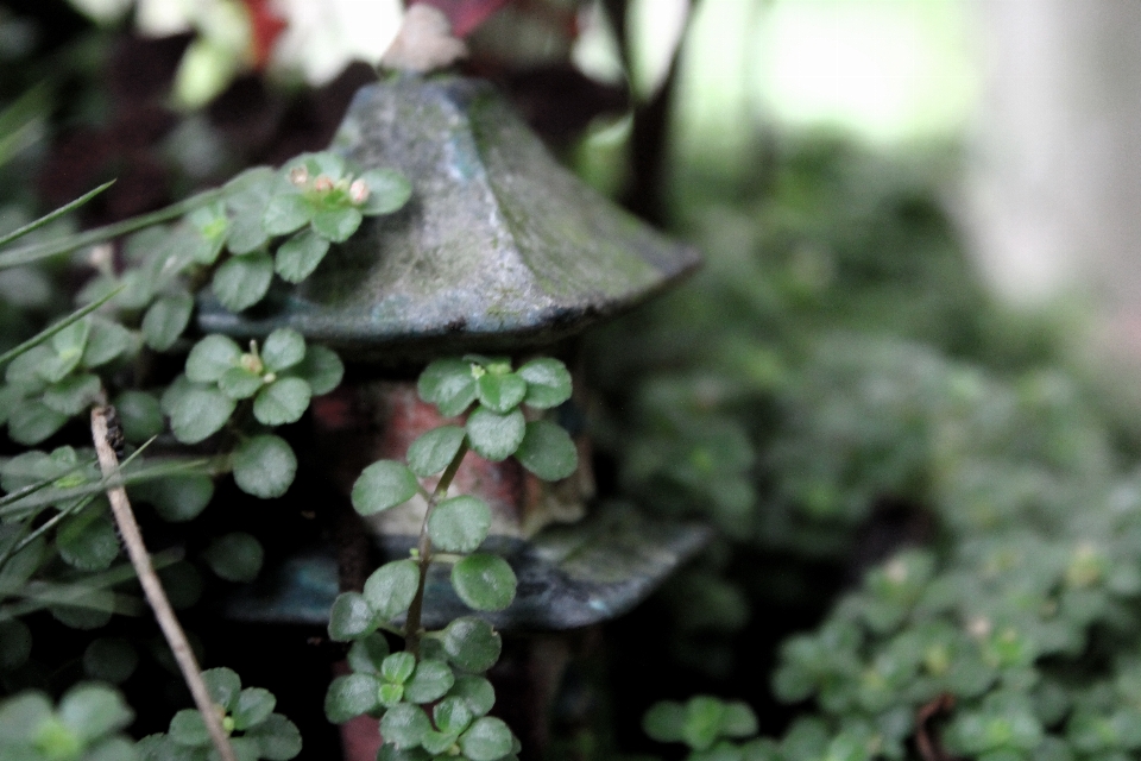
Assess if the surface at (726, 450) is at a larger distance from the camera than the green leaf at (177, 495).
yes
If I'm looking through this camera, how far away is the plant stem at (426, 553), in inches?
Depth: 8.9 in.
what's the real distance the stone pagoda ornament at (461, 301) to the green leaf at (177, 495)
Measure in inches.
Straight line: 2.2 in.
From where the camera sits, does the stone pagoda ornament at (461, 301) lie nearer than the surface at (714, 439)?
yes
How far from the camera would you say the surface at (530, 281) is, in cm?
I'd say 23.2 cm.
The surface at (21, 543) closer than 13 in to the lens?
yes
